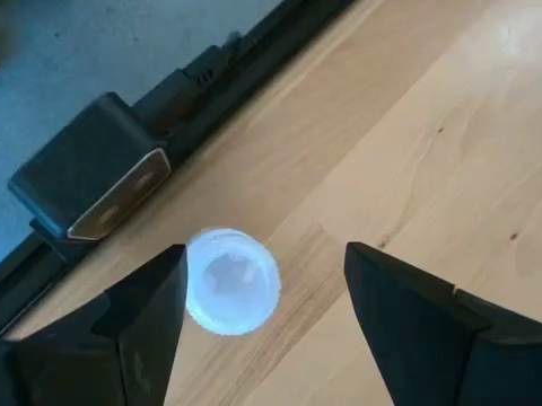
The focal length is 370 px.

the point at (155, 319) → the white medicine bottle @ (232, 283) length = 1.7 inches
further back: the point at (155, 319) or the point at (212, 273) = the point at (212, 273)
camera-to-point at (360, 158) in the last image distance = 7.5 inches
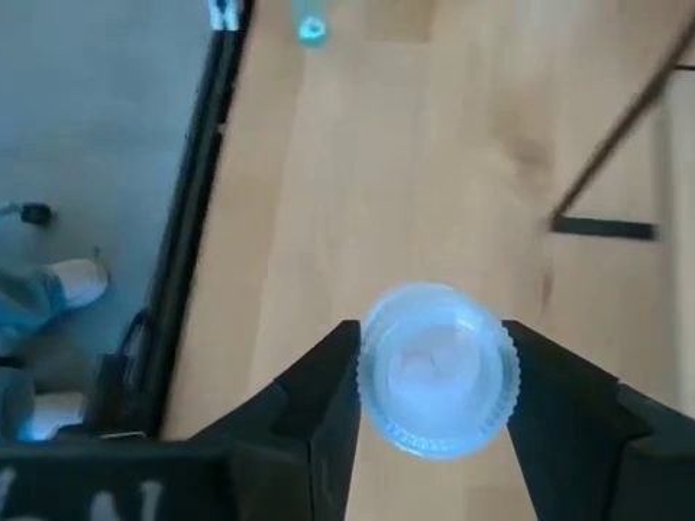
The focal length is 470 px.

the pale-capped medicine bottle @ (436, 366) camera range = 3.5 inches
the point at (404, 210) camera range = 12.6 inches
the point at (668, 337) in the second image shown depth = 5.9 inches
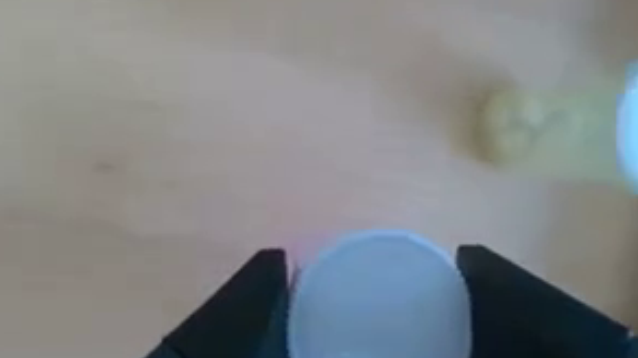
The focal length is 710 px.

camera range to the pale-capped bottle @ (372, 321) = 3.8 inches
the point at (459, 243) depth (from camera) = 7.5 inches
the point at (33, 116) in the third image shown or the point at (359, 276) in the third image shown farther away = the point at (33, 116) in the third image shown
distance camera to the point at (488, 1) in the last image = 7.4 inches
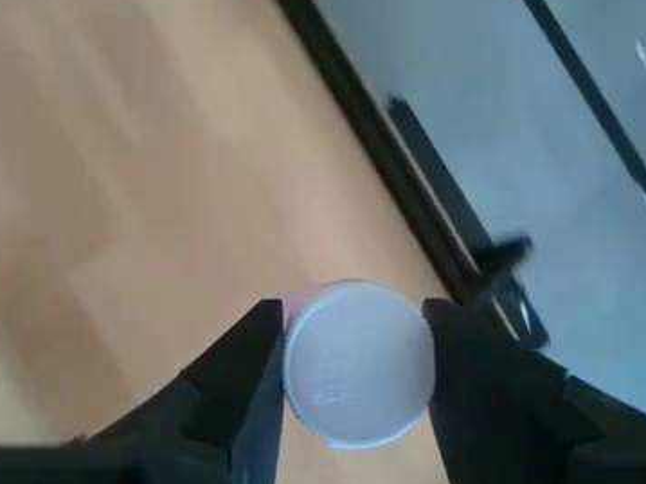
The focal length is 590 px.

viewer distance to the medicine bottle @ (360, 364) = 3.8 inches
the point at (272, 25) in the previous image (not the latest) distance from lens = 6.9 inches
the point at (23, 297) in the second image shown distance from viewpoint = 43.5 inches
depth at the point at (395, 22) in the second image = 14.0 inches
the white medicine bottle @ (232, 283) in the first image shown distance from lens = 4.5 inches
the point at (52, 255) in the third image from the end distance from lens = 48.1 inches
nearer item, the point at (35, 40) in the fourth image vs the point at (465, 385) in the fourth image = the point at (465, 385) in the fourth image
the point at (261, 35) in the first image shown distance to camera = 7.1 inches
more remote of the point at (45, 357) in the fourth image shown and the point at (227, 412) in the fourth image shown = the point at (45, 357) in the fourth image shown
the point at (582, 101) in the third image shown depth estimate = 7.8 inches
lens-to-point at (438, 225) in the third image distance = 7.4 inches
